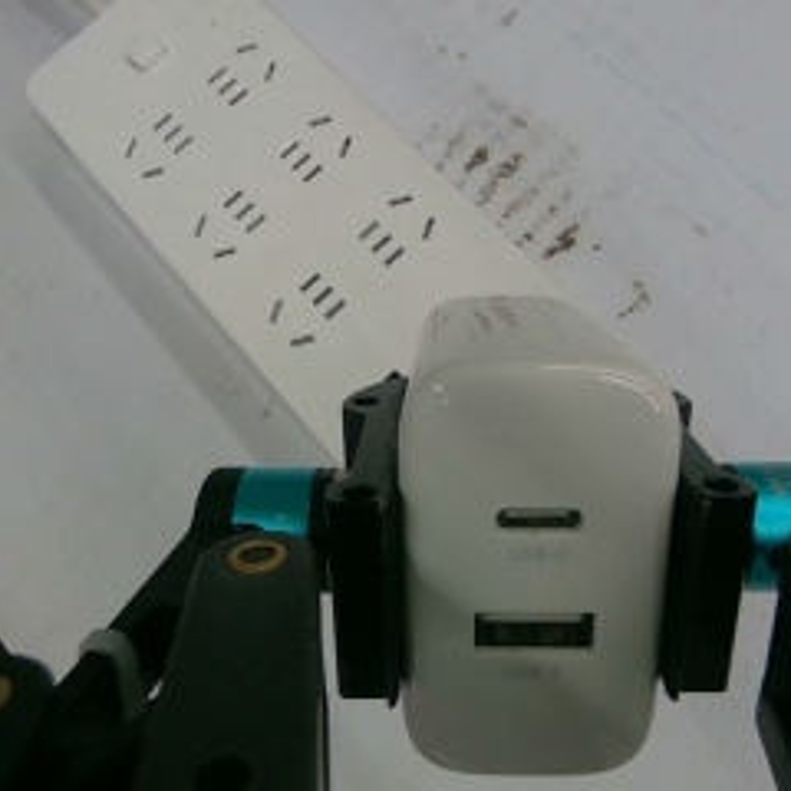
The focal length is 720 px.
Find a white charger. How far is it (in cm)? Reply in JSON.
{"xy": [535, 561], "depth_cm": 8.0}
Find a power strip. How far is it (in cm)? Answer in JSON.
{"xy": [281, 215], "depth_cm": 23.7}
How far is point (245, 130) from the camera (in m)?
0.24
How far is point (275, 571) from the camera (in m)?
0.07
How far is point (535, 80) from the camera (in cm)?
26.8
